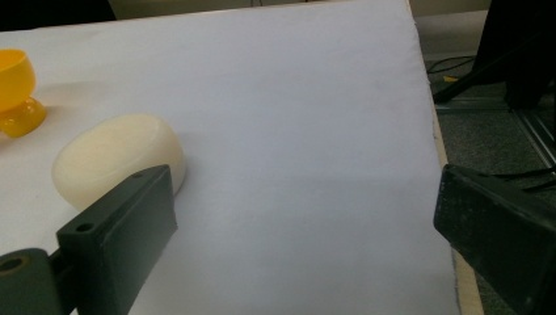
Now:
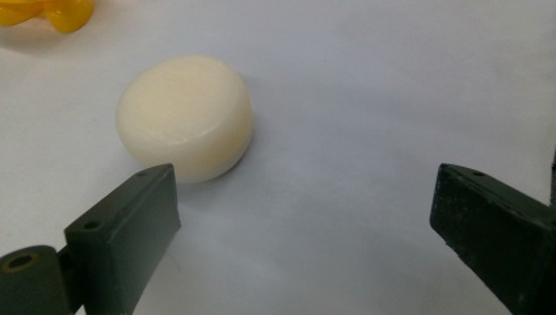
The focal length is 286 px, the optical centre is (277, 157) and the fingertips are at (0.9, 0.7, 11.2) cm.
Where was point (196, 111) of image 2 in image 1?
[124, 148]
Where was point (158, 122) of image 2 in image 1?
[89, 163]
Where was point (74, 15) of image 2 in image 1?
[27, 121]
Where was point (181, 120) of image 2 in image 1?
[111, 157]
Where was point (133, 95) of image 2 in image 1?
[69, 150]
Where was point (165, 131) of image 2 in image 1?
[95, 169]
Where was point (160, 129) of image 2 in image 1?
[90, 169]
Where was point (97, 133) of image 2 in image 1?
[38, 206]
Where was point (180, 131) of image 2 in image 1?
[108, 166]
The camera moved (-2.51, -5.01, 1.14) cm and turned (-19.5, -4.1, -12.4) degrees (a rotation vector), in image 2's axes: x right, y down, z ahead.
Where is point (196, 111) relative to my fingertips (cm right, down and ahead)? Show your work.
Same point in image 1: (124, 148)
Lens distortion: small
Corrected for the turn = (124, 148) rotated by (19.5, 4.1, 12.4) degrees = (154, 15)
Parallax in y = 15 - 111 = -96 px
Pixels from centre = 15 - 157 = -142 px
Depth = (focal length * move down - pixels from centre * move ahead) / parallax = (286 * (-5.01) - (-142) * 1.14) / (-96) = (-1432.86 - (-161.88)) / (-96) = -1270.98 / (-96) = 13.2 cm
Right of the camera = (x - centre x) * depth / focal length = (196 - 277) * 13.2 / 286 = -3.7 cm
Down from the camera = (y - centre y) * depth / focal length = (111 - 157) * 13.2 / 286 = -2.1 cm
Offset = (right, down, depth) - fingertips = (-3.7, -2.1, 13.2) - (0.9, 0.7, 11.2) = (-4.6, -2.8, 2.0) cm
Would the fingertips close on that exact spot? no
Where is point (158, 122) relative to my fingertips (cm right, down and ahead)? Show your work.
Same point in image 1: (89, 163)
Lens distortion: small
Corrected for the turn = (89, 163) rotated by (19.5, 4.1, 12.4) degrees = (118, 24)
Parallax in y = 24 - 122 = -98 px
Pixels from centre = 24 - 157 = -133 px
Depth = (focal length * move down - pixels from centre * move ahead) / parallax = (286 * (-5.01) - (-133) * 1.14) / (-98) = (-1432.86 - (-151.62)) / (-98) = -1281.24 / (-98) = 13.1 cm
Right of the camera = (x - centre x) * depth / focal length = (158 - 277) * 13.1 / 286 = -5.5 cm
Down from the camera = (y - centre y) * depth / focal length = (122 - 157) * 13.1 / 286 = -1.6 cm
Offset = (right, down, depth) - fingertips = (-5.5, -1.6, 13.1) - (0.9, 0.7, 11.2) = (-6.4, -2.3, 1.9) cm
Would the fingertips close on that exact spot? no
